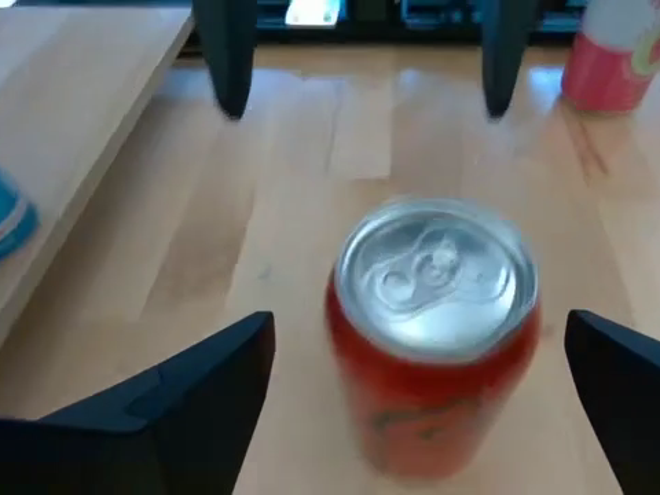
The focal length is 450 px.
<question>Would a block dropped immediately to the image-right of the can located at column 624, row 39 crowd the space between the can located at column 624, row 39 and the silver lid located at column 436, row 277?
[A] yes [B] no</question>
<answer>[B]</answer>
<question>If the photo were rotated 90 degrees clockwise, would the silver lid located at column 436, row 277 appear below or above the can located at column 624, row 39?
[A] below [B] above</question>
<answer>[B]</answer>
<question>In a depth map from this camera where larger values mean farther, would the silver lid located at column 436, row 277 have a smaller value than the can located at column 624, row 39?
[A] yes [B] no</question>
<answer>[A]</answer>
